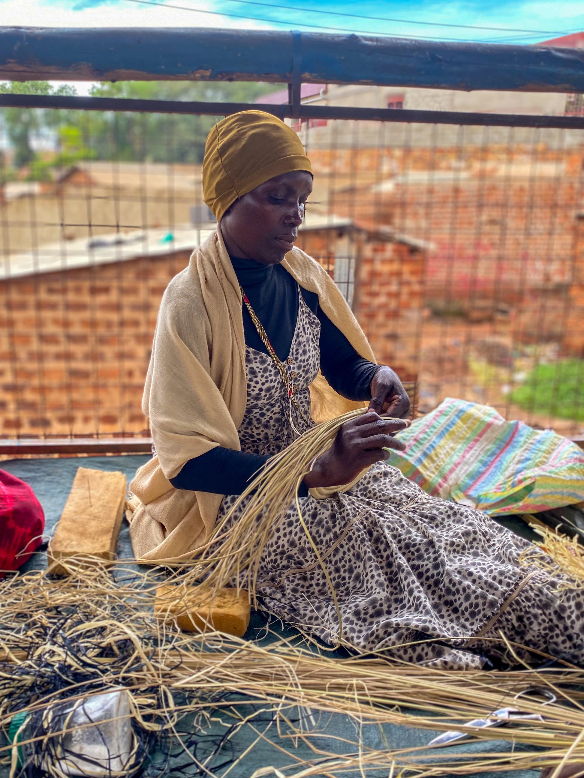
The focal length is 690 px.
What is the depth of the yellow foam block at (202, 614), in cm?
181.8
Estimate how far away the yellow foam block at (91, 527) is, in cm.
231.2
